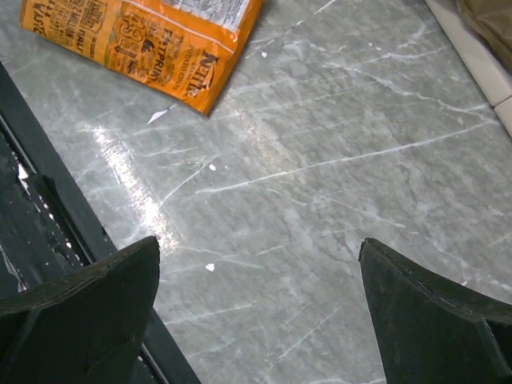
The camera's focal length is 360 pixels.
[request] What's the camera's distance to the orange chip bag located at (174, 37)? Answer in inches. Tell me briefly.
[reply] Its depth is about 15.0 inches.
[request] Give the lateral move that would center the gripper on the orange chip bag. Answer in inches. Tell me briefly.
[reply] It comes to 4.1 inches left.
